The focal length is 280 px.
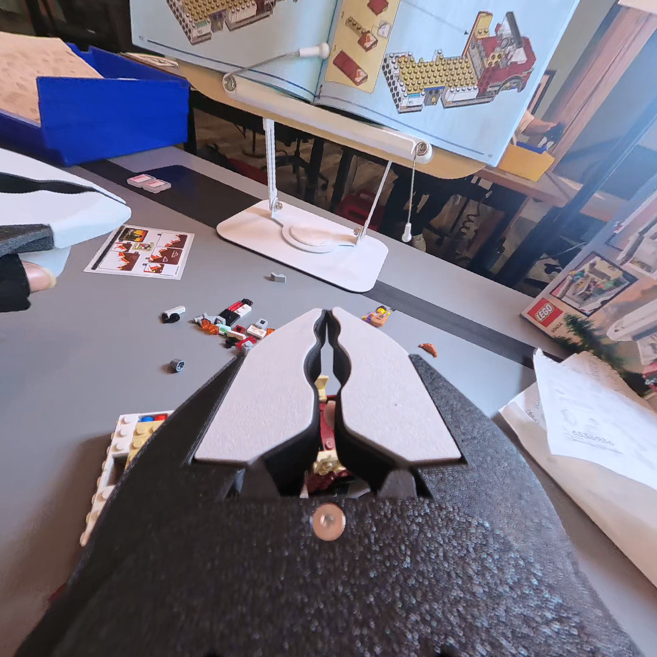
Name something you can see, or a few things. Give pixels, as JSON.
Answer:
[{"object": "half-built brick model", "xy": [142, 437]}]

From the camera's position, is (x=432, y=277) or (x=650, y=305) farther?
(x=432, y=277)

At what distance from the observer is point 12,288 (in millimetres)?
136

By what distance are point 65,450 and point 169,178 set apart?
439 millimetres

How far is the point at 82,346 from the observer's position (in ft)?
0.70

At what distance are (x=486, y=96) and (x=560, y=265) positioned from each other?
189.9 centimetres

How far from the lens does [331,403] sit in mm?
179

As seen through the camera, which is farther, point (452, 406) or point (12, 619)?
point (12, 619)

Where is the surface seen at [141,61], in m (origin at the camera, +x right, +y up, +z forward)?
(-0.938, 1.340, 1.385)

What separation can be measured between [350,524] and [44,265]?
0.684 ft

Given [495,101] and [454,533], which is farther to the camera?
[495,101]

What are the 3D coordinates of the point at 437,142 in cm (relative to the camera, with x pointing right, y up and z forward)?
(10.3, 17.6, 26.1)

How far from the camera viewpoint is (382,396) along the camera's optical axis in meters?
0.08

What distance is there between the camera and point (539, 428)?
233 millimetres

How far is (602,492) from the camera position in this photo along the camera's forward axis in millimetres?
199

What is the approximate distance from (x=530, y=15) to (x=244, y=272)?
0.34 metres

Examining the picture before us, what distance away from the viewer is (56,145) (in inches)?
14.44

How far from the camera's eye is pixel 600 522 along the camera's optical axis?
0.672 feet
